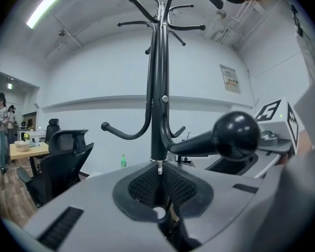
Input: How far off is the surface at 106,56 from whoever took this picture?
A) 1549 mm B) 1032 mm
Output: B)
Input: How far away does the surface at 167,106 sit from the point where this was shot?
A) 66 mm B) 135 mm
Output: B)
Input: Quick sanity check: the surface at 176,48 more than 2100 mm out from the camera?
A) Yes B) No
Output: B)
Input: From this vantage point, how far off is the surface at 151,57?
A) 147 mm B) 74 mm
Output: A)
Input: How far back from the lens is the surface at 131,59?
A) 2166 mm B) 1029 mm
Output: B)
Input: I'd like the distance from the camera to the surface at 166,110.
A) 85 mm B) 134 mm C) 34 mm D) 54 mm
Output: B)
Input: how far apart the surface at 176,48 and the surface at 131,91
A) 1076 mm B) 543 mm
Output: A)
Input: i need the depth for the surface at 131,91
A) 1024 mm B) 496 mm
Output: A)
